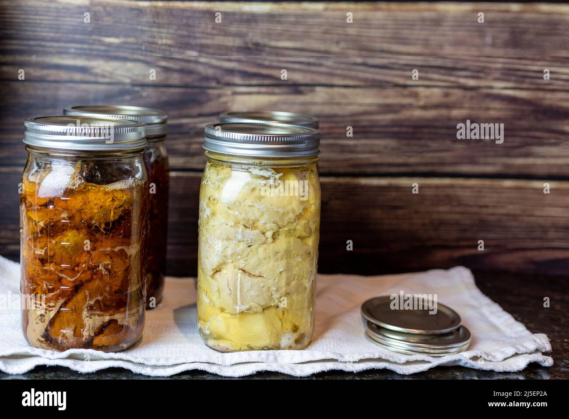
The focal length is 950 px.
the glass mason jar located at (83, 232) vs the stacked jar lid located at (415, 328), which is bigger irl
Answer: The glass mason jar
will need to grip the glass mason jar located at (83, 232), how wide is it
[millimeters]
Answer: Around 94 mm
How far is the stacked jar lid located at (415, 328) from me, looking through this camera in millimeters?
Answer: Around 793 mm
What is the longest measurement of the silver metal jar lid located at (84, 133) in millimeters?
Answer: Around 91 mm
